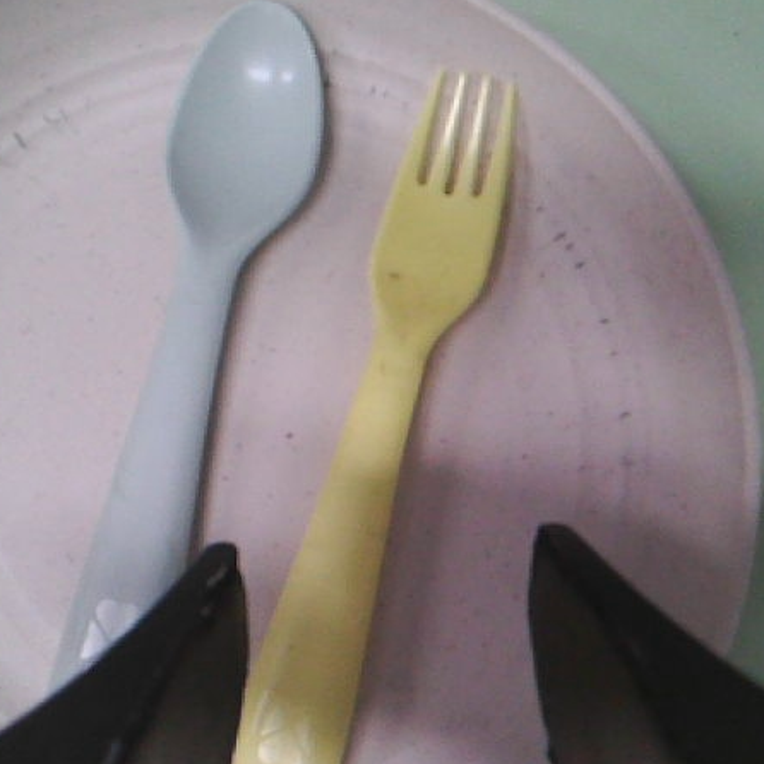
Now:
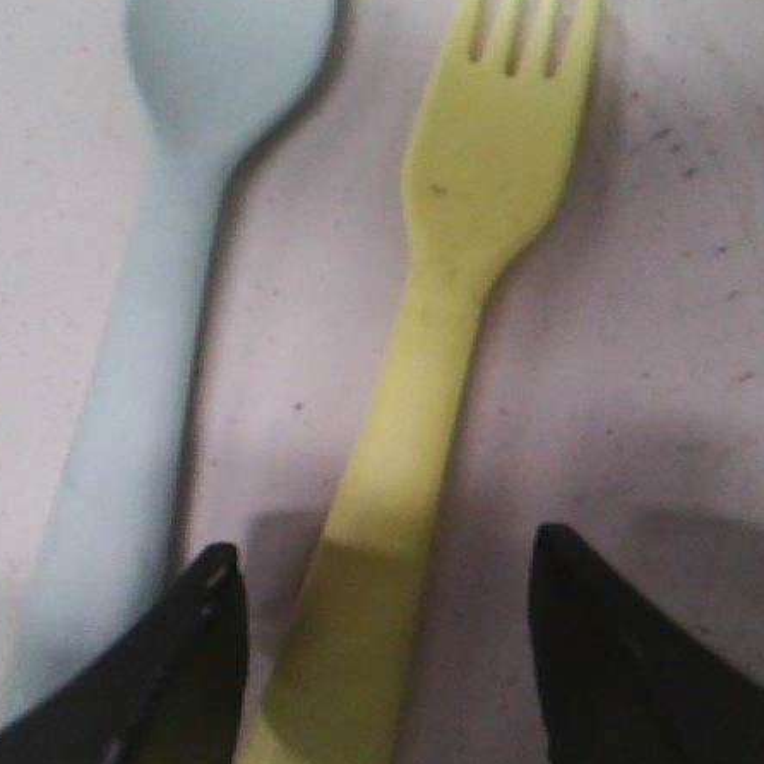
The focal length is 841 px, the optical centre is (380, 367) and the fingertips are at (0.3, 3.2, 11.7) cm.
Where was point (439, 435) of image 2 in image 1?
[393, 458]
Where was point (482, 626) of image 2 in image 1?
[428, 604]
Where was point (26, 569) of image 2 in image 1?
[82, 556]
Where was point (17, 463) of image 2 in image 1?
[77, 477]
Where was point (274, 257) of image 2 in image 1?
[273, 324]
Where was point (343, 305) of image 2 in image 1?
[324, 360]
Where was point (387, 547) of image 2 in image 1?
[354, 539]
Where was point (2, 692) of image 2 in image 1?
[58, 653]
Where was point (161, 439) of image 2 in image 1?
[187, 458]
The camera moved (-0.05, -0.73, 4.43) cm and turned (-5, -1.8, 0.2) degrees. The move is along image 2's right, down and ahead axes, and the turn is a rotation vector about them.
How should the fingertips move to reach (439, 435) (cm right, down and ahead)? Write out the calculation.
In image 1: (393, 458)
Lens distortion: small
With the camera's turn undone = (393, 458) rotated by (5, 1.8, -0.2) degrees = (420, 384)
Shift in y = 384 - 435 = -51 px
Pixels from centre = 384 - 367 = 17 px
Depth = (focal length * move down - pixels from centre * move ahead) / shift = (841 * (-0.73) - 17 * 4.43) / (-51) = (-613.93 - 75.31) / (-51) = -689.24 / (-51) = 13.5 cm
Right of the camera = (x - centre x) * depth / focal length = (439 - 380) * 13.5 / 841 = 0.9 cm
Down from the camera = (y - centre y) * depth / focal length = (435 - 367) * 13.5 / 841 = 1.1 cm
Offset = (right, down, depth) - fingertips = (0.9, 1.1, 13.5) - (0.3, 3.2, 11.7) = (0.6, -2.1, 1.8) cm
Between the fingers? no
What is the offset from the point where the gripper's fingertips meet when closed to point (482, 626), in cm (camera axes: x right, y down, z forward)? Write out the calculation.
In image 1: (428, 604)
Lens distortion: small
With the camera's turn undone = (428, 604) rotated by (5, 1.8, -0.2) degrees = (454, 527)
Shift in y = 527 - 626 = -99 px
Pixels from centre = 527 - 367 = 160 px
Depth = (focal length * move down - pixels from centre * move ahead) / shift = (841 * (-0.73) - 160 * 4.43) / (-99) = (-613.93 - 708.8) / (-99) = -1322.73 / (-99) = 13.4 cm
Right of the camera = (x - centre x) * depth / focal length = (482 - 380) * 13.4 / 841 = 1.6 cm
Down from the camera = (y - centre y) * depth / focal length = (626 - 367) * 13.4 / 841 = 4.1 cm
Offset = (right, down, depth) - fingertips = (1.6, 4.1, 13.4) - (0.3, 3.2, 11.7) = (1.3, 0.9, 1.7) cm
Between the fingers? maybe
